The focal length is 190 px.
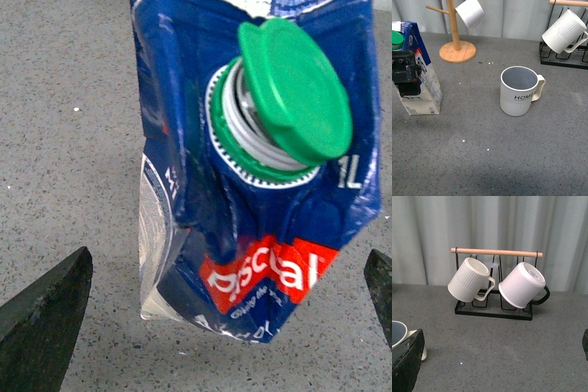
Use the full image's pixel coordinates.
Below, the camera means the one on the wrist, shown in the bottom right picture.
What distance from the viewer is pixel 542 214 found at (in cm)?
58.2

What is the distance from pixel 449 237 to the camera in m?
0.605

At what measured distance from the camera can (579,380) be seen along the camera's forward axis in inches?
15.46

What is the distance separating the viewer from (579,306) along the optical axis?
0.616 meters

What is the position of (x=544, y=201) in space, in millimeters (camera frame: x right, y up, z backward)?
(158, 272, -560)

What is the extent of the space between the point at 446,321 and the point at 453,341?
0.082m

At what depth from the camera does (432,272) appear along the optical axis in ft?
2.289

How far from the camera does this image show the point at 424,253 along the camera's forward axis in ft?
2.180

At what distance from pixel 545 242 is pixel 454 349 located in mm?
448

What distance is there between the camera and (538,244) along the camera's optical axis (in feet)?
2.063

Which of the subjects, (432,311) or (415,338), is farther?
(432,311)

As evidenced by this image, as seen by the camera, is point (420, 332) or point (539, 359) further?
point (539, 359)

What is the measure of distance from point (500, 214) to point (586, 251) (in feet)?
1.058

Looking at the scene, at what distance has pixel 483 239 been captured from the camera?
25.01 inches

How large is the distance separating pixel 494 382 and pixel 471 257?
1.109 feet

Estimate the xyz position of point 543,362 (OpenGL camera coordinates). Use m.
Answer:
(0.117, -0.150, -0.428)

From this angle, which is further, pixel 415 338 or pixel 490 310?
pixel 490 310
